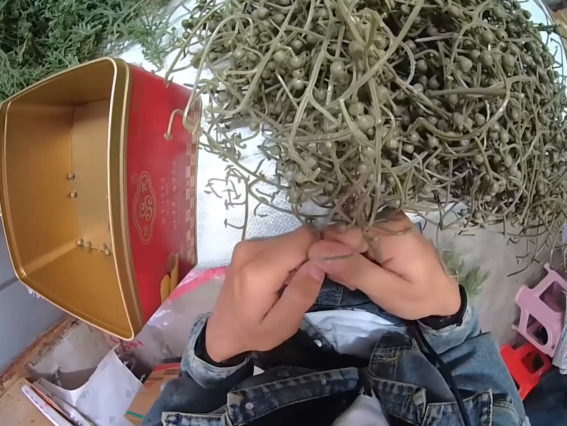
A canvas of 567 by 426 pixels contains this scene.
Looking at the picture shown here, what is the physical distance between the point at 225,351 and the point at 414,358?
21.3cm

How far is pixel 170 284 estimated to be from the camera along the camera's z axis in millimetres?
188

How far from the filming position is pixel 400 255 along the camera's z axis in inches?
5.83

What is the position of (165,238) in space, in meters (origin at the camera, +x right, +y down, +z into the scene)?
(-0.089, 0.019, 0.175)

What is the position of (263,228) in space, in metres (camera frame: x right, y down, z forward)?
(-0.019, 0.014, 0.236)

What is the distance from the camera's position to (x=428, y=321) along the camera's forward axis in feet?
0.689

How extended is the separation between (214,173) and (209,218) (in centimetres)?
4.4

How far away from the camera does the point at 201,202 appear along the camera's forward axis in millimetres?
232

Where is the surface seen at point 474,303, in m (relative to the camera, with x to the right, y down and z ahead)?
(0.983, 0.454, 0.943)

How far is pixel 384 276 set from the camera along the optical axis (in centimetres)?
15.1

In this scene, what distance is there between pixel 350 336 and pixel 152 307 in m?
0.294

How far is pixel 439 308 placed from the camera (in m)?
0.161

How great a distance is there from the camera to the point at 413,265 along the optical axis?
14.8cm

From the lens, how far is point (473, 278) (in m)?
0.970

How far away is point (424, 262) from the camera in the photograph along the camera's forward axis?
0.492 ft

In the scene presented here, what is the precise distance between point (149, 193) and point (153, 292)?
7.4cm
